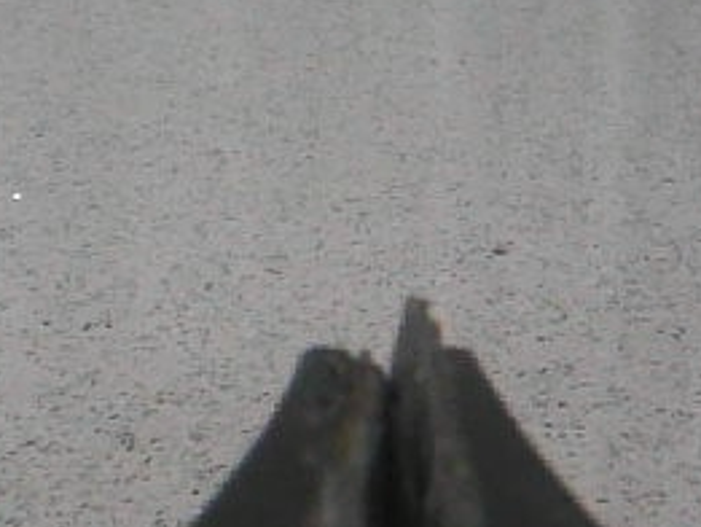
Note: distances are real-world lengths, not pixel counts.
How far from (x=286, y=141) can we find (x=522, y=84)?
0.121 meters

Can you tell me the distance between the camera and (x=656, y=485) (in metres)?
0.371

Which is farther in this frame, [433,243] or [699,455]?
[433,243]

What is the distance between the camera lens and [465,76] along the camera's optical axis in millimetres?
615

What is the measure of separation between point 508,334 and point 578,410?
0.139ft

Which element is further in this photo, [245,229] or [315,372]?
[245,229]

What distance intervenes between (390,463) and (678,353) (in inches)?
12.88

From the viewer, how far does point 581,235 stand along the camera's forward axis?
48.7 centimetres

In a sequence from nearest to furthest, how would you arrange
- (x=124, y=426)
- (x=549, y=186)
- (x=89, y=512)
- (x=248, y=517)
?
(x=248, y=517)
(x=89, y=512)
(x=124, y=426)
(x=549, y=186)

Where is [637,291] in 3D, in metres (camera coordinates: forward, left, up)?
(0.453, -0.099, -0.010)

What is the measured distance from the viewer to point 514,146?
0.551 m

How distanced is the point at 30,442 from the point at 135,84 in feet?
0.840

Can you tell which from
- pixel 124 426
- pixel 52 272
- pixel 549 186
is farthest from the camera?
pixel 549 186

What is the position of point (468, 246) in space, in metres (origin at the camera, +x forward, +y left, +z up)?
(0.482, -0.043, 0.006)

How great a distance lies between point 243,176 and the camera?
532 millimetres

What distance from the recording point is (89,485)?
1.236ft

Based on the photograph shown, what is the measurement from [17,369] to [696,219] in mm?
251

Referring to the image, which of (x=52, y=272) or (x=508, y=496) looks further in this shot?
(x=52, y=272)

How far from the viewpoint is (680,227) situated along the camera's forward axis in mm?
492

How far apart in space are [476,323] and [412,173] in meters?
0.109

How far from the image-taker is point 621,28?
667 millimetres

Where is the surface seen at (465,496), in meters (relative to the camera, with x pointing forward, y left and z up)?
(0.091, -0.008, -0.016)

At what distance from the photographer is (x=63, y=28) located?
2.214ft
